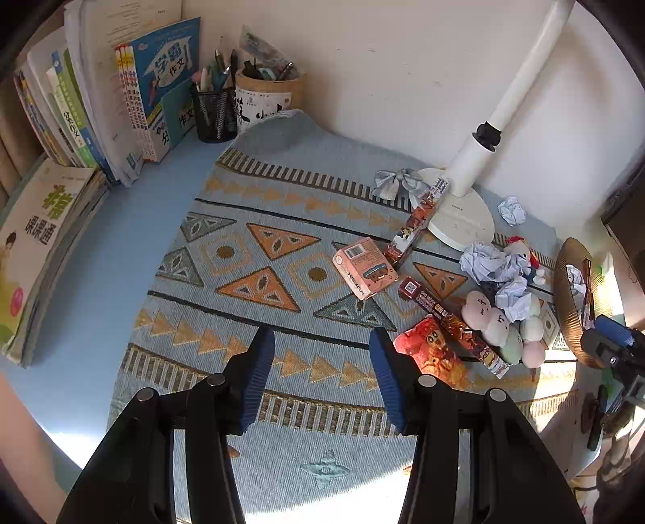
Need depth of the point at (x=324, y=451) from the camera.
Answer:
176mm
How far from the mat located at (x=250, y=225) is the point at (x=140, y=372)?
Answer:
197mm
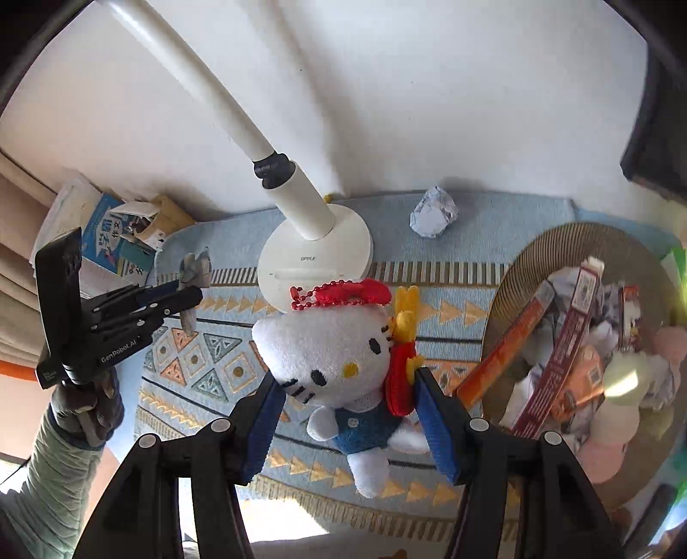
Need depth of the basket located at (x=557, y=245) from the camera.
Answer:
185mm
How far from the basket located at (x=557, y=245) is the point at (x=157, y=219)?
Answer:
548mm
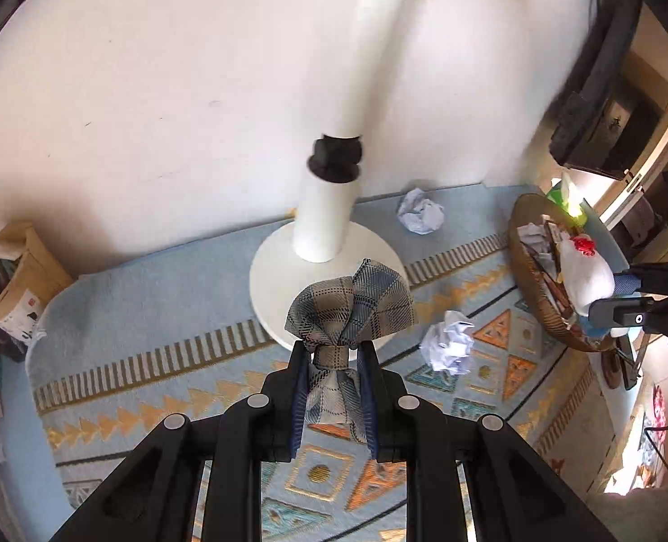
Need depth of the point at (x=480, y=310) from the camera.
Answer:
320mm
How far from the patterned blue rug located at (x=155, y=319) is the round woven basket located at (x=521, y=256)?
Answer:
443mm
